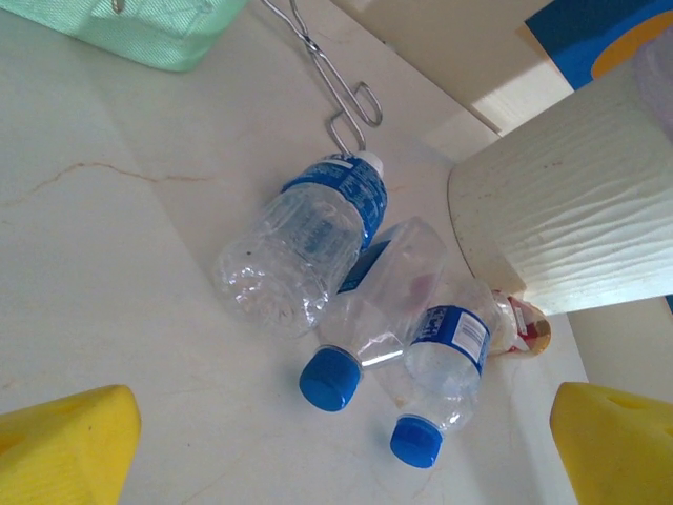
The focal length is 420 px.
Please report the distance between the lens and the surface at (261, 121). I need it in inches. ~12.0 inches.
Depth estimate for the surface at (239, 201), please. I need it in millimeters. ~264 millimeters.
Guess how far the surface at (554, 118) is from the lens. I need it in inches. ~16.3 inches.
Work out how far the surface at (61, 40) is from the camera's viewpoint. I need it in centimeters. ~21.6 centimeters.
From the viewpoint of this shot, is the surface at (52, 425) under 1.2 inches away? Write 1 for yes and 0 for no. 0
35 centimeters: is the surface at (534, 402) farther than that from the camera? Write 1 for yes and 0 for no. 1
